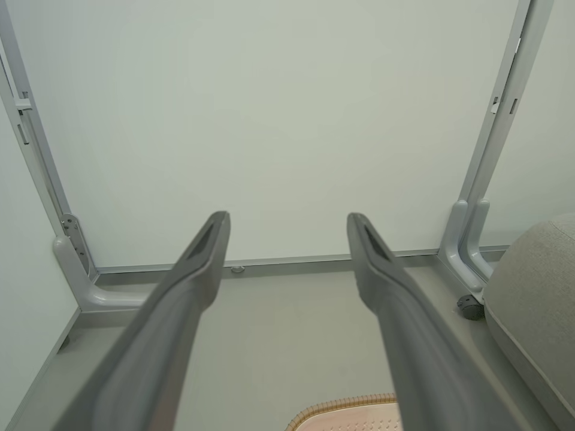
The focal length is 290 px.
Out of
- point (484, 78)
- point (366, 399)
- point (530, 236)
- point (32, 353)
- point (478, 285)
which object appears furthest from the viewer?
point (478, 285)

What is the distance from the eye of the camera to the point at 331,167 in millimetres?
678

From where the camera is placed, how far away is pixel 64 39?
47.6cm

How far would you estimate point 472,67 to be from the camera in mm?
609

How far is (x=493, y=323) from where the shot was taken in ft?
1.97

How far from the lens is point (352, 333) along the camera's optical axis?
683 millimetres

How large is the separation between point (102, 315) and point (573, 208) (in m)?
1.30

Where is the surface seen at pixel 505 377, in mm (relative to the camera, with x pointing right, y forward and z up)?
(445, 598, -331)

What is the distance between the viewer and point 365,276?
88mm

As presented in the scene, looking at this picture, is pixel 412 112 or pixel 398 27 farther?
pixel 412 112

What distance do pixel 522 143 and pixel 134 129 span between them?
35.43 inches

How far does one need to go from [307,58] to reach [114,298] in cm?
64.1

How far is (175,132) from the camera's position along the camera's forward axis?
0.59 metres

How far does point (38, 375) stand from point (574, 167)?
1.30 metres

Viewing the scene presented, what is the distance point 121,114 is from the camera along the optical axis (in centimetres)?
55.5

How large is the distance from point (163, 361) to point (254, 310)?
703mm

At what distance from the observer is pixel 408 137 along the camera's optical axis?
66.9 cm

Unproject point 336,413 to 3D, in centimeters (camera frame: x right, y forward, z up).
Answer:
(7.0, 41.7, -27.9)

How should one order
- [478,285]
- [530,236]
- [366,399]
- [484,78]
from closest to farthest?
[366,399], [530,236], [484,78], [478,285]

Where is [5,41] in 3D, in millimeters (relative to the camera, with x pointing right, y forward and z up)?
(-482, 452, 298)

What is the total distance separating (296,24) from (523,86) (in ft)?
1.75

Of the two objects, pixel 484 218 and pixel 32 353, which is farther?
pixel 484 218

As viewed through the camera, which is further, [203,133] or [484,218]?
[484,218]
